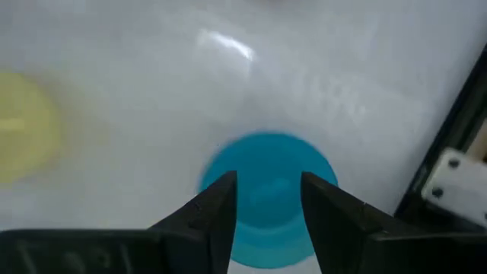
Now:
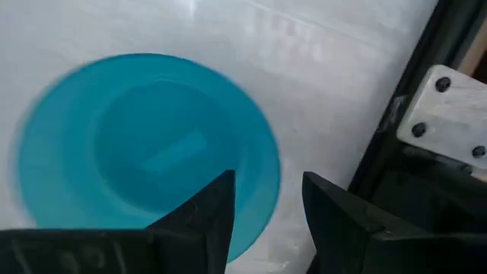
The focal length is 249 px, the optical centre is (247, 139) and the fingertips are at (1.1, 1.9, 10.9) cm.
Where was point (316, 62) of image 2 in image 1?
[360, 123]
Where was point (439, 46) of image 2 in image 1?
[457, 126]
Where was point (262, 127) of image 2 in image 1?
[330, 174]
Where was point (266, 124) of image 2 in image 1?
[332, 171]
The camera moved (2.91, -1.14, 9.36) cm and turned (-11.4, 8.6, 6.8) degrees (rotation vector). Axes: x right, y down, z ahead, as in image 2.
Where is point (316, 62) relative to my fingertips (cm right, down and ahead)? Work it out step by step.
Match in image 1: (360, 123)
Lens distortion: too large to triangulate
Depth ≈ 15.2 cm
Right of the camera = (x - centre x) * depth / focal length = (316 - 247) * 15.2 / 249 = 4.2 cm
Down from the camera = (y - centre y) * depth / focal length = (62 - 139) * 15.2 / 249 = -4.7 cm
From the fingertips = (right, down, depth) - fingertips = (4.2, -4.7, 15.2) - (1.1, 1.9, 10.9) = (3.1, -6.6, 4.3) cm
Between the fingers? no
